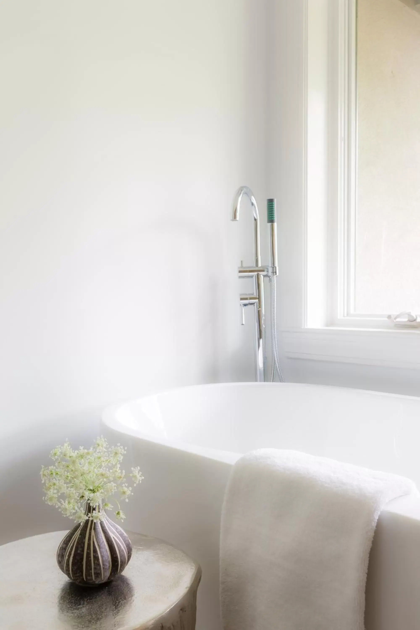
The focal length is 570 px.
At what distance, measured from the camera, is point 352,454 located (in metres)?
1.75

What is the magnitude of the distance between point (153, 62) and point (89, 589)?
1.64 meters

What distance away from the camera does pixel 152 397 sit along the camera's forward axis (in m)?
1.78

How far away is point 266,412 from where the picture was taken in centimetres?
197

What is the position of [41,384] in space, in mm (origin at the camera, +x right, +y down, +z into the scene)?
(-484, 200, 1635)

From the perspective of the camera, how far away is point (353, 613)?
83cm

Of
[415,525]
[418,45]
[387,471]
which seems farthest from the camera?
[418,45]

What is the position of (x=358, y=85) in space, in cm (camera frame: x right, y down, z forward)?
(60, -92, 228)

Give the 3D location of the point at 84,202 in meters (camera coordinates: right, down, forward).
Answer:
(-0.38, -0.34, 1.74)

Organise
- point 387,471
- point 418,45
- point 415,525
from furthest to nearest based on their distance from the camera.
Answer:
point 418,45 → point 387,471 → point 415,525

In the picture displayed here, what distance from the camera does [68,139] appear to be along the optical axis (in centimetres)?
169

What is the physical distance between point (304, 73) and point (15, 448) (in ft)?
5.63

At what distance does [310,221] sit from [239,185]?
32cm

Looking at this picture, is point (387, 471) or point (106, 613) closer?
point (106, 613)

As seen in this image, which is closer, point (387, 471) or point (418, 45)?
point (387, 471)

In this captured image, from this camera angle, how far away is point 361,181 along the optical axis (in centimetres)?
228

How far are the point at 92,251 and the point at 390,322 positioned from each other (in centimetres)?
109

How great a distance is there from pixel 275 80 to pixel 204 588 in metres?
1.92

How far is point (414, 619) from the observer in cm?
79

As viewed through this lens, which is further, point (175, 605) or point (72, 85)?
point (72, 85)

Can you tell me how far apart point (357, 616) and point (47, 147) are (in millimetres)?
1401

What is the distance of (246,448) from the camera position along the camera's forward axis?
1.94 meters

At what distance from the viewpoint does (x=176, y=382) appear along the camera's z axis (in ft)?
6.73
